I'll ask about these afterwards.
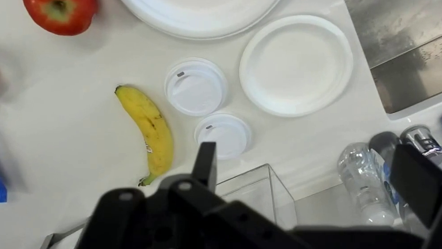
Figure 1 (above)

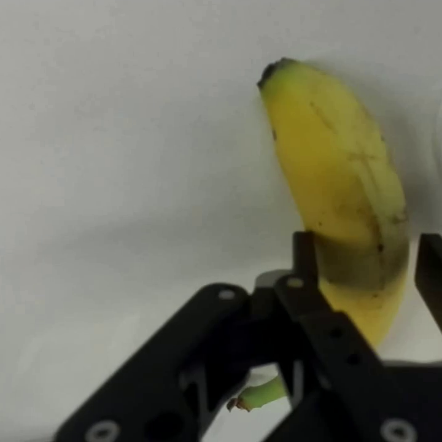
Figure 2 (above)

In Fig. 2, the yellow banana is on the right.
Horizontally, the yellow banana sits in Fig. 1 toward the left.
